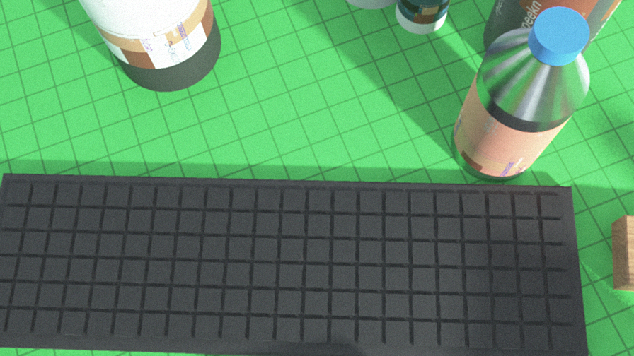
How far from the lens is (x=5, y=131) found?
1.729 ft

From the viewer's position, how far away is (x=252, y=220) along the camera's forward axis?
1.579 ft

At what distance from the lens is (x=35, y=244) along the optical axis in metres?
0.477

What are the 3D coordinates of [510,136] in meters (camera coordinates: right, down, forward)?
(0.125, -0.027, 0.421)

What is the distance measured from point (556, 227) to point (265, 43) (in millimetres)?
275

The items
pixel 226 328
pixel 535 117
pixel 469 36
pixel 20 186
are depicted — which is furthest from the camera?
pixel 469 36

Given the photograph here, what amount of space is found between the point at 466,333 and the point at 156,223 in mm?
237

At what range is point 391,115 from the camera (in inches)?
20.61

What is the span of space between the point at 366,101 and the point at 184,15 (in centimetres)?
16.0

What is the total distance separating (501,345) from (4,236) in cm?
36.6

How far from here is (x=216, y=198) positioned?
486 mm

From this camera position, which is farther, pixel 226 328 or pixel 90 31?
pixel 90 31

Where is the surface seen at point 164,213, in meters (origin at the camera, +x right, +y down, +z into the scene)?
(-0.113, 0.027, 0.483)

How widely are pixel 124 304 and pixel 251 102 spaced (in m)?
0.187

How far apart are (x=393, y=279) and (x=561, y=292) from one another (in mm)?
118

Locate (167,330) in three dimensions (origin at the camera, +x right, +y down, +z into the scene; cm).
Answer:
(-10.5, 10.7, 45.8)

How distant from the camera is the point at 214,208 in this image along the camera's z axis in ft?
1.592

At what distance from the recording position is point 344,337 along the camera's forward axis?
1.477 feet

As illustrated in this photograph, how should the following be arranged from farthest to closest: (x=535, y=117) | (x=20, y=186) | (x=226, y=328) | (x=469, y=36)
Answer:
(x=469, y=36) > (x=20, y=186) > (x=226, y=328) > (x=535, y=117)

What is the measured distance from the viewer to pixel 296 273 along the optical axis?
466 mm

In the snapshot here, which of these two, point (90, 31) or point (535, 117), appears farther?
point (90, 31)

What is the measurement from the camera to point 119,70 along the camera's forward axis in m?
0.543

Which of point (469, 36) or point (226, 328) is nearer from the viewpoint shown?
point (226, 328)
